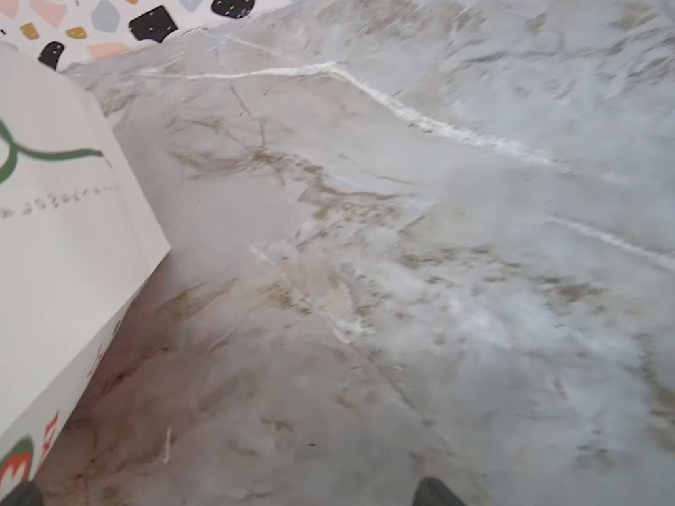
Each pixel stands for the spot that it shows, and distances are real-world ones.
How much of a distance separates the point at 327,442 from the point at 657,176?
201 mm

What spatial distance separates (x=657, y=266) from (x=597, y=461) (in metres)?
0.09

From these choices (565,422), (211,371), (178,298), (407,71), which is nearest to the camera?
(565,422)

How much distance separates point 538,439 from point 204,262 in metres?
0.19

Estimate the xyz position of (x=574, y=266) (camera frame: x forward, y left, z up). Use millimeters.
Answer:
(237, -103, -6)

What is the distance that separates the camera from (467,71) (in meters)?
0.33

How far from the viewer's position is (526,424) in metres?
0.20

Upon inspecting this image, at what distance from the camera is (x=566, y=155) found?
10.81 inches

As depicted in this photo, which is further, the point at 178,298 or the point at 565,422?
the point at 178,298

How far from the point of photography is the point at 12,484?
86mm

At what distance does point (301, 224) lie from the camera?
0.909ft

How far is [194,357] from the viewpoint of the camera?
0.771ft

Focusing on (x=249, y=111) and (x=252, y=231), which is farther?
(x=249, y=111)

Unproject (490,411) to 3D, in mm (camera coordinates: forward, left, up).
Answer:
(204, -59, -61)

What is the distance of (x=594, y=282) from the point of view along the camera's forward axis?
232 mm

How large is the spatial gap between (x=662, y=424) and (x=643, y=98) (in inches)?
6.82

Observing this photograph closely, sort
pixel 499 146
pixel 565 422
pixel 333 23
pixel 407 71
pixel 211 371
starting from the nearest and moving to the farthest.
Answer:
pixel 565 422 → pixel 211 371 → pixel 499 146 → pixel 407 71 → pixel 333 23

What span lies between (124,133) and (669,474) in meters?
0.40

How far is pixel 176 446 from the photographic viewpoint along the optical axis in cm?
20.9

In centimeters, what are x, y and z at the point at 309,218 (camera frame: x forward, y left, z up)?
(27.8, 2.1, 2.0)

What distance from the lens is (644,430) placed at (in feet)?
0.64

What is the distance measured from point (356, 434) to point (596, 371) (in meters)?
0.10

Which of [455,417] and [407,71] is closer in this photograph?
[455,417]
